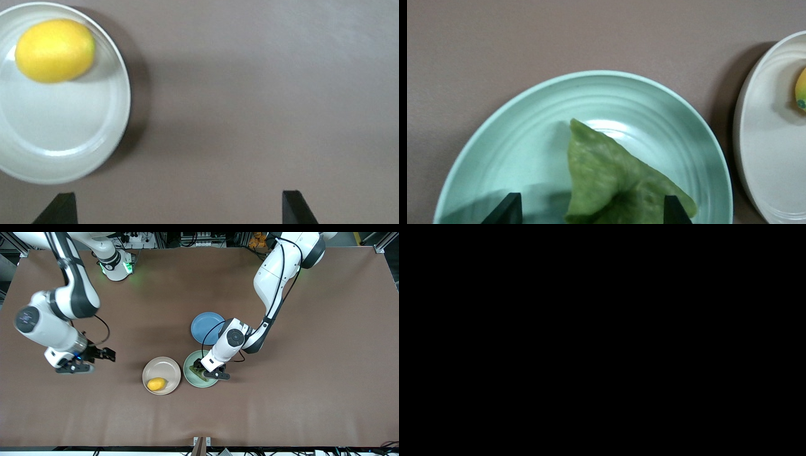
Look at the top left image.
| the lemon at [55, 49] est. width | 7.6 cm |
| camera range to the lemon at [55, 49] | 33.4 cm |
